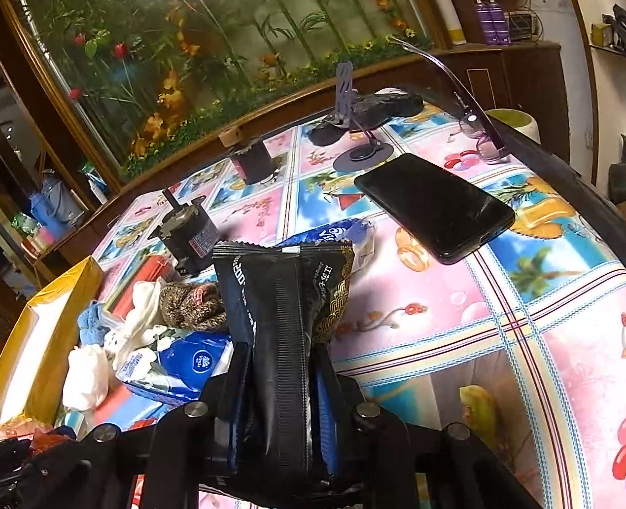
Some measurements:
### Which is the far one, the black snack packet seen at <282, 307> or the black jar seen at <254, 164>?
The black jar

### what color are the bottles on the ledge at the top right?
purple

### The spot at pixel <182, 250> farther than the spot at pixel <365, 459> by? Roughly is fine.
About 23cm

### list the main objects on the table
phone, eyeglasses, small stand, black cylindrical items, blue packets, bundled cloths, yellow box

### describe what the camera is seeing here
A black gripper is holding a shiny dark packet over a table with a colorful fruit-print cover, with a phone, glasses, small black cylindrical items and other clutter around it.

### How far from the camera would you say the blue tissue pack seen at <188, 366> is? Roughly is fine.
About 17cm

